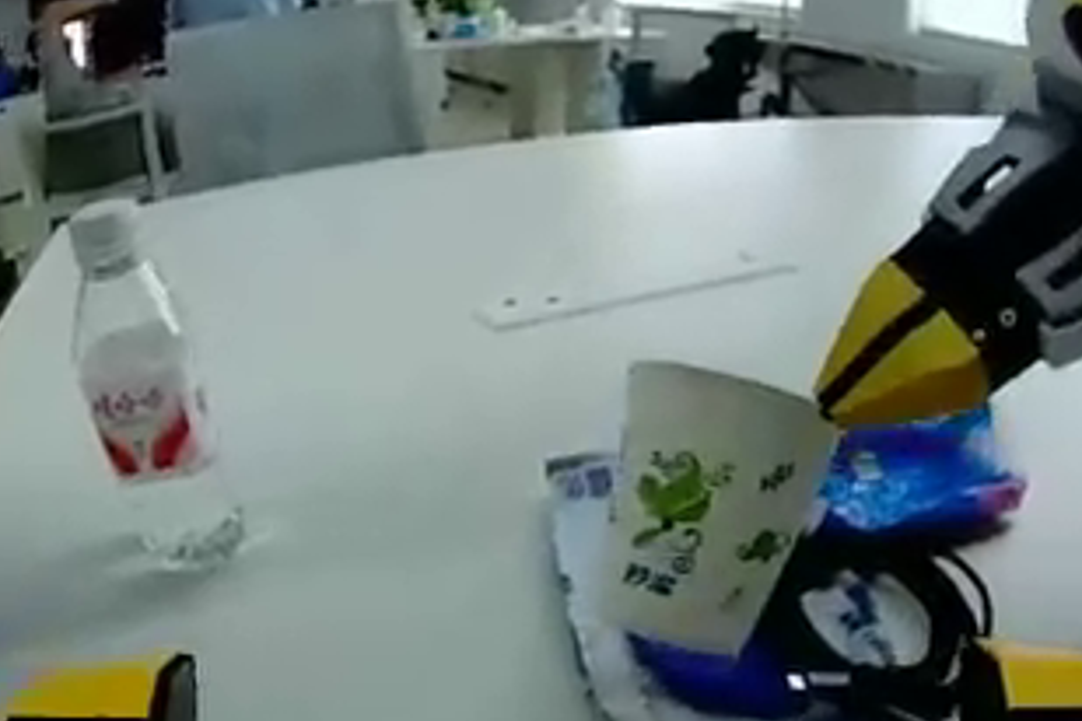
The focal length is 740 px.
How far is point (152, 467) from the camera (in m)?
0.286
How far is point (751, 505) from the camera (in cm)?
21.3
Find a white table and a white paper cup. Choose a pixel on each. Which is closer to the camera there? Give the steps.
White table: at (383, 677), depth ≈ 27.4 cm
White paper cup: at (726, 502), depth ≈ 21.4 cm
Compare the depths: 21.4 < 27.4
Closer to the camera: white paper cup
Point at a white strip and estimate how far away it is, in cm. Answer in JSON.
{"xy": [635, 295], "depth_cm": 59.8}
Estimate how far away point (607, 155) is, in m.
1.036
